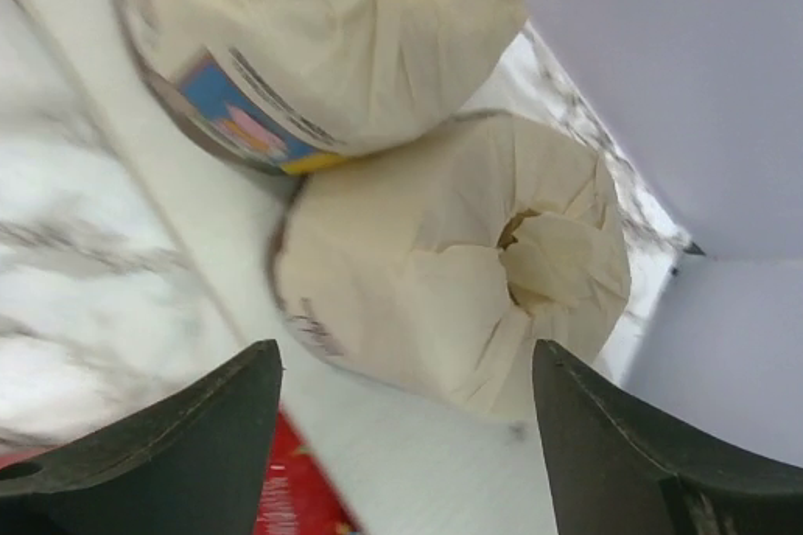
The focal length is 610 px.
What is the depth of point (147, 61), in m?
0.22
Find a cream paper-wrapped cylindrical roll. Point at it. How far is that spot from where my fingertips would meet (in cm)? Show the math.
Where the fingertips would meet: at (404, 354), depth ≈ 14.9 cm
Cream paper-wrapped cylindrical roll: at (453, 248), depth ≈ 20.3 cm
Ahead = object depth − fingertip depth = 20.3 − 14.9 = 5.4 cm
Right of the fingertips ≈ 1.4 cm
Down from the fingertips ≈ -2.8 cm
Straight-line distance = √(ahead² + right² + down²) = √(5.4² + 1.4² + (-2.8)²) = 6.2 cm
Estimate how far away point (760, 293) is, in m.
0.55
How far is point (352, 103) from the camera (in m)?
0.17
